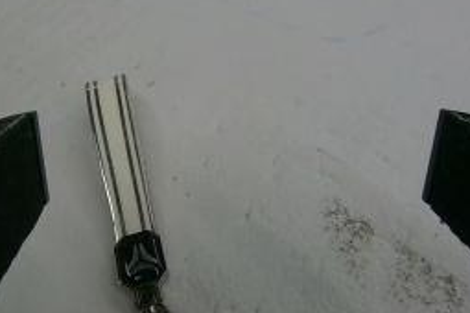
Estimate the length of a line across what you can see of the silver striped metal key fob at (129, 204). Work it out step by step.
Real span ≈ 1.4 cm
Edges: (112, 208), (150, 201)
Span in pixels = √((150 - 112)² + (208 - 201)²) = 39 px
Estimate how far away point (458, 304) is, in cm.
12.6
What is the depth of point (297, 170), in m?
0.160
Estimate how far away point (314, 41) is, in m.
0.208
